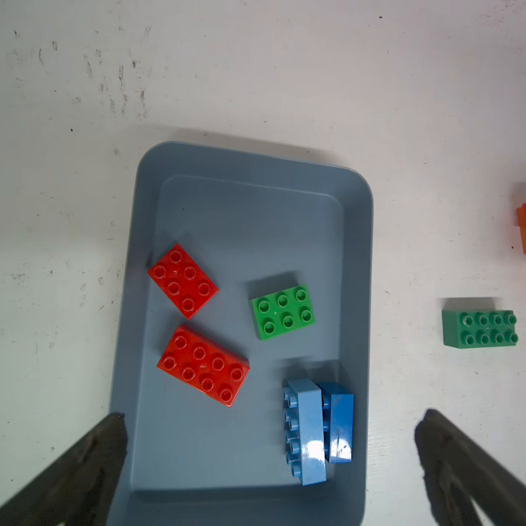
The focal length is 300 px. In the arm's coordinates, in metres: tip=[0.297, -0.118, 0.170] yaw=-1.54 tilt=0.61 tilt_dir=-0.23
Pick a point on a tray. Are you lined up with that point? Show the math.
Tray: at (245, 219)
Where the gripper would land if lowered vertically: (240, 346)
Gap right in the picture ≈ 0.003 m
Gap up in the picture ≈ 0.103 m
Picture right, in the arm's axes = (cos(yaw), sin(yaw)) = (cos(-1.54), sin(-1.54)) = (0.031, -1.000)
Picture up, in the arm's axes = (-sin(yaw), cos(yaw)) = (1.000, 0.031)
Move = gap right × picture right + gap up × picture up = 0.003 × (0.031, -1.000) + 0.103 × (1.000, 0.031) = (0.103, 0.000) m
Target = tip + move = (0.297, -0.118) + (0.103, 0.000) = (0.400, -0.118) m
Distance to move = √(0.103² + 0.000²) = 0.103 m
Lined up (within 0.02 m)? 0.103 ≥ 0.02, so no
